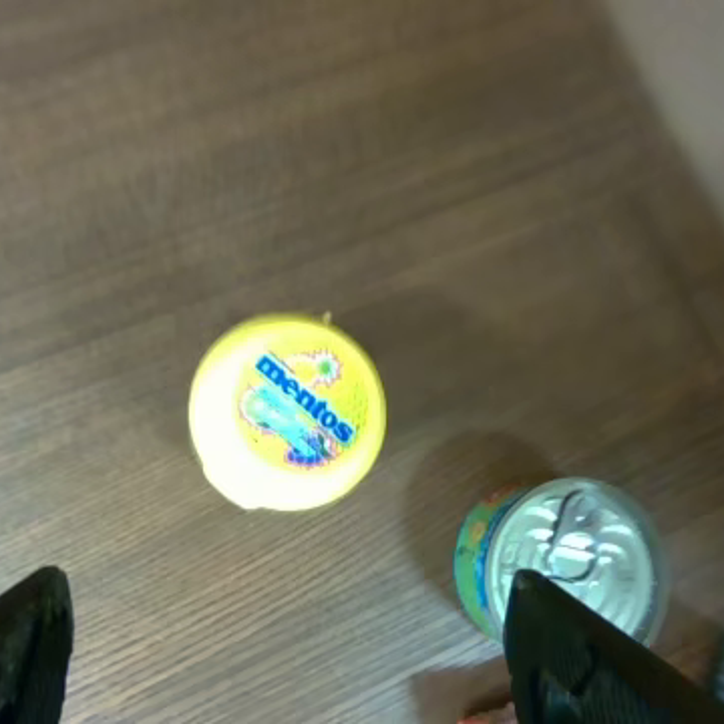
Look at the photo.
### Left or right of the claw is the tin can at [566, 529]? Answer in a sentence.
Relative to the end effector, the tin can at [566, 529] falls on the right.

### how far forward along the tool axis is the tin can at [566, 529] relative to the finger tips
Give it in millimetres. Answer in a sentence.
The forward distance from the fingertips along the approach axis to the tin can at [566, 529] is 132 mm.

